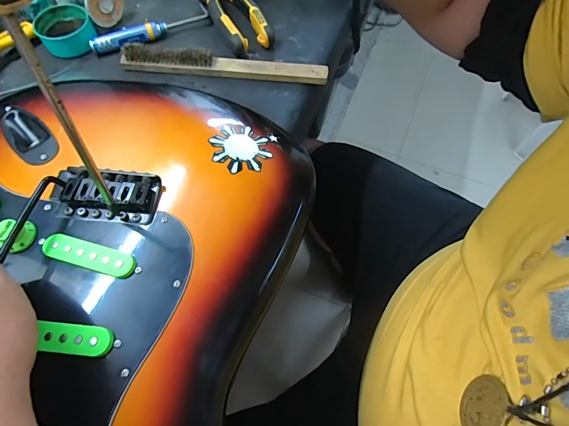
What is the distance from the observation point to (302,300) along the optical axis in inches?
40.77

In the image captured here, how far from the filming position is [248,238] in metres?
0.260

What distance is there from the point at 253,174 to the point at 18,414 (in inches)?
7.99

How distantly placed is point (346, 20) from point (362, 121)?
878mm

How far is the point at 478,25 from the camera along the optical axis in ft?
0.780

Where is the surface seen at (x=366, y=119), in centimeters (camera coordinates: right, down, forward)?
(31.2, -35.6, 130.3)

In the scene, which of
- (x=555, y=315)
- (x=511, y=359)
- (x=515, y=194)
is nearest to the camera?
(x=555, y=315)

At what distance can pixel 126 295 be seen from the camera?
238 millimetres

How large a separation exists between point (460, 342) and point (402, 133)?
1.102m

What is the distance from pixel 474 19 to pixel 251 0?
289mm

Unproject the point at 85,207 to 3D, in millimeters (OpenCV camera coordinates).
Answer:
(-154, -4, 265)

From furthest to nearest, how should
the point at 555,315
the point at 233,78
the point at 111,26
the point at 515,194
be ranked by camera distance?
the point at 111,26, the point at 233,78, the point at 515,194, the point at 555,315

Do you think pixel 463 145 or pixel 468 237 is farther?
pixel 463 145

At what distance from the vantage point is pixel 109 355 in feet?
0.719

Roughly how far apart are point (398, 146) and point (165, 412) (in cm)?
124.0

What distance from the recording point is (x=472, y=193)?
1209 millimetres

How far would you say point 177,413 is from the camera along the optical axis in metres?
0.208

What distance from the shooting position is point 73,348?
0.716ft

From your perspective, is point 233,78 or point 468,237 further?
point 233,78

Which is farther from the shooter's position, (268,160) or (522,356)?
(268,160)

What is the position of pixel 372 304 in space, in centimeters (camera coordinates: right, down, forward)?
(12.5, 12.9, 48.4)

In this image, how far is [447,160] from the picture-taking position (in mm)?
1247

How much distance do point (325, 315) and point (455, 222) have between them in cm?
63.0
